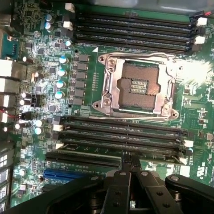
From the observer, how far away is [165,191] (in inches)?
3.28

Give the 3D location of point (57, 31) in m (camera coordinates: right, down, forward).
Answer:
(-0.059, -0.091, 0.215)

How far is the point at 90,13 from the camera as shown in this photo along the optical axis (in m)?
0.21

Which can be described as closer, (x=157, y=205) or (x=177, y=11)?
(x=157, y=205)

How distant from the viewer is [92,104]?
0.693 ft

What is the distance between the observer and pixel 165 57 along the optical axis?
0.20 m

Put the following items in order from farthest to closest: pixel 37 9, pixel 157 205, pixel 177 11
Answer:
pixel 37 9
pixel 177 11
pixel 157 205

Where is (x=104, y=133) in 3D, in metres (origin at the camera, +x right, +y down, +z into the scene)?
(-0.003, 0.032, 0.209)

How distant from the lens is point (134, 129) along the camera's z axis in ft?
0.68

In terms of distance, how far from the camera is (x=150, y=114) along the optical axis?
203mm

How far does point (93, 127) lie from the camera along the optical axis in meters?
0.21

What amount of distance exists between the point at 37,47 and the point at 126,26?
0.363 ft

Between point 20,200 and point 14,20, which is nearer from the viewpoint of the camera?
point 14,20

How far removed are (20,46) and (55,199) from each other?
19.9cm

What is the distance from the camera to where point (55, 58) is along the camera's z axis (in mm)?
215

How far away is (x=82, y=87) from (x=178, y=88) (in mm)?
114

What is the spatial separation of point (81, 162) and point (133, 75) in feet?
0.39
